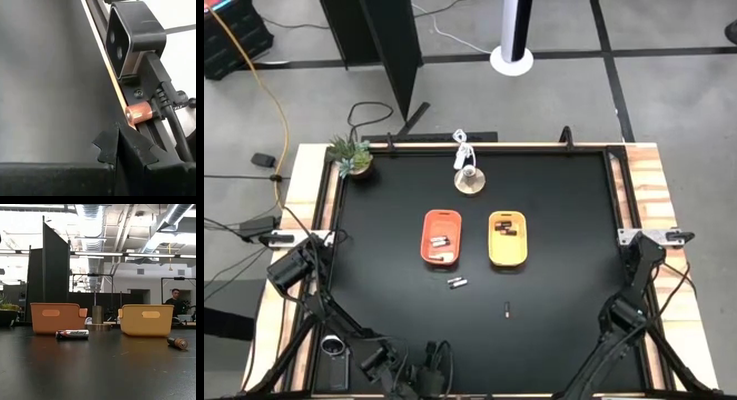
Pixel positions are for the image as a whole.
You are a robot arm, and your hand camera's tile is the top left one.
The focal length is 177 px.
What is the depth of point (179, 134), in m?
0.107
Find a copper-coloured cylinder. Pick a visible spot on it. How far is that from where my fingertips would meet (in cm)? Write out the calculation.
Where the fingertips would meet: pixel (117, 131), depth ~ 11.0 cm
Copper-coloured cylinder: pixel (139, 113), depth ~ 13.1 cm
Ahead = object depth - fingertip depth = 13.1 - 11.0 = 2.1 cm
Right of the fingertips ~ 1.8 cm
Down from the fingertips ~ -0.9 cm
Distance = sqrt(ahead**2 + right**2 + down**2) = sqrt(2.1**2 + 1.8**2 + (-0.9)**2) = 2.9 cm
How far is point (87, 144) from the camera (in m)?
0.144
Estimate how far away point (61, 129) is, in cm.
15.3
